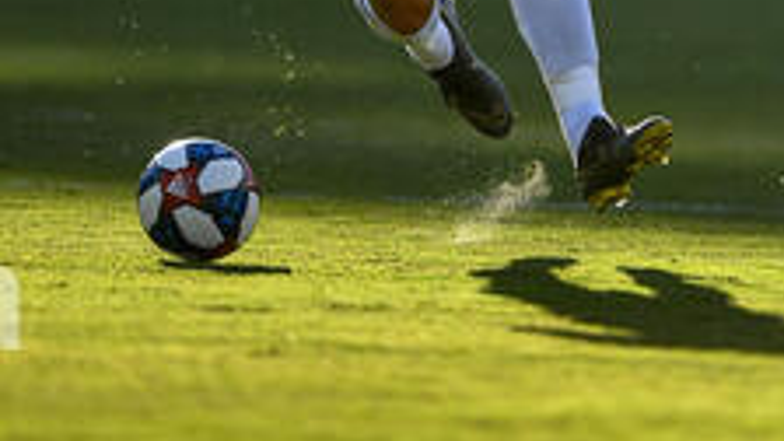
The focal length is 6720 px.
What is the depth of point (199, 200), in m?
13.828
